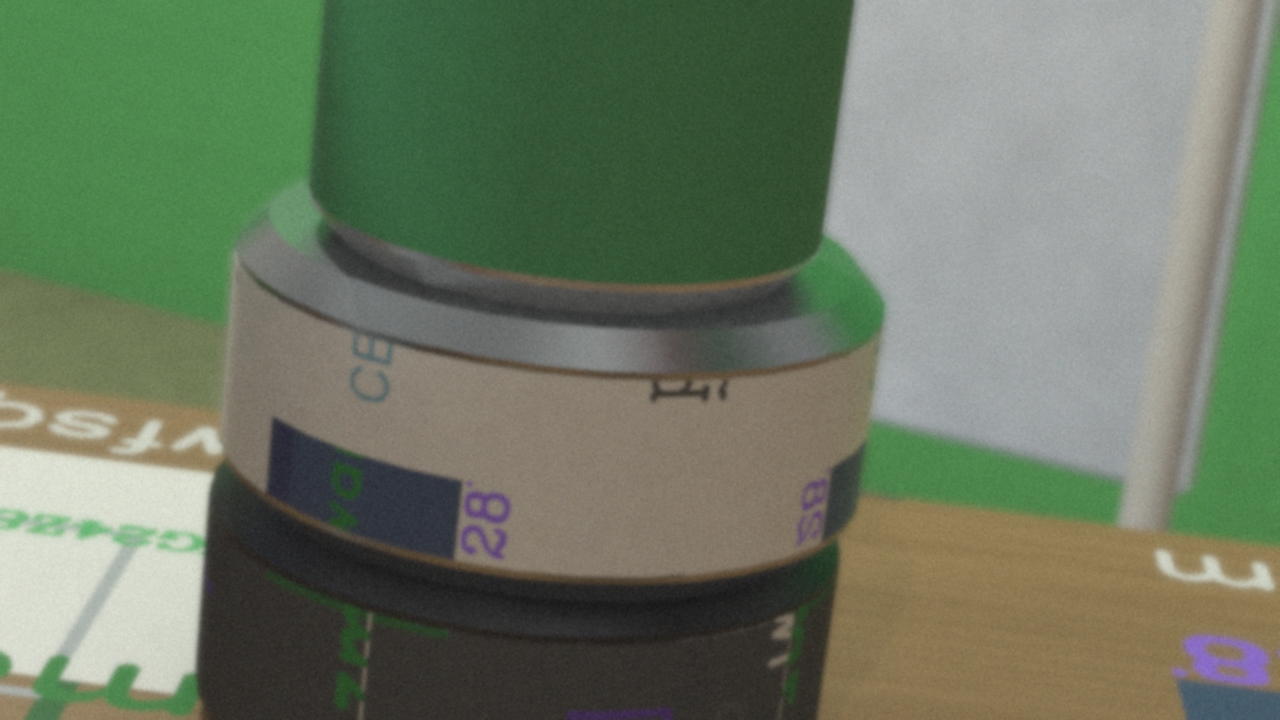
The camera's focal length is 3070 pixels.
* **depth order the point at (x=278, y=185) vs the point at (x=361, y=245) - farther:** The point at (x=278, y=185)
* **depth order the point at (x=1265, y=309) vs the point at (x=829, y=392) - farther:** The point at (x=1265, y=309)
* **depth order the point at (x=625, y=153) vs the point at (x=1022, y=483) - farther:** The point at (x=1022, y=483)
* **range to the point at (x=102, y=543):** 0.467 meters
